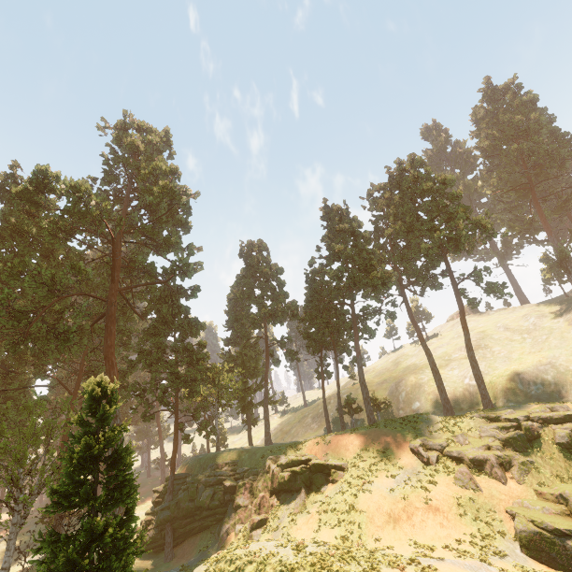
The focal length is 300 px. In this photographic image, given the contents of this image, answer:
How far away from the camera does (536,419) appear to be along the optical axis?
24242 mm

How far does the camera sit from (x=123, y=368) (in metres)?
39.0

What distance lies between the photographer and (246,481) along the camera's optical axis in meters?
31.6

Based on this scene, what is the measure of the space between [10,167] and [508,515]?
188 ft

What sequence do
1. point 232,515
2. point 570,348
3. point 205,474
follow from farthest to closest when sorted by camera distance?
point 570,348 > point 205,474 > point 232,515

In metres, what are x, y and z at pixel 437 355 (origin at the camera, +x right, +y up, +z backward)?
(28.13, -12.91, -54.89)

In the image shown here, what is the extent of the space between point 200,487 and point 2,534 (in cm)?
4371

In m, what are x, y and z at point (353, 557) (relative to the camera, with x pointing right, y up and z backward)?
(3.67, -14.68, -16.09)

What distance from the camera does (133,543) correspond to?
13.9 metres

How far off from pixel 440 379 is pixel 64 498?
3645 cm

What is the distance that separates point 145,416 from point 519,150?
74.0 metres

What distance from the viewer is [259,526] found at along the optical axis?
2641cm

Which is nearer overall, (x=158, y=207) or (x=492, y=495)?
(x=492, y=495)

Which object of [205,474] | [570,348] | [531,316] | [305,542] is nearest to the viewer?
[305,542]

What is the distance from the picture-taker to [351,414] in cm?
4540

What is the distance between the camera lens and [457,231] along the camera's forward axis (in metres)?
35.8

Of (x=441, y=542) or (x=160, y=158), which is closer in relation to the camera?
(x=441, y=542)

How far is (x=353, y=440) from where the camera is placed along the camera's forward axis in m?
28.8

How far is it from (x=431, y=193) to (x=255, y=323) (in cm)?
2995

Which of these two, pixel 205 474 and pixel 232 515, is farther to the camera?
pixel 205 474

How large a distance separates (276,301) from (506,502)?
108ft

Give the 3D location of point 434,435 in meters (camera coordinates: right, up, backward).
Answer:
(13.54, -13.63, -27.09)

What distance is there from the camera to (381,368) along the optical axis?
68702 mm
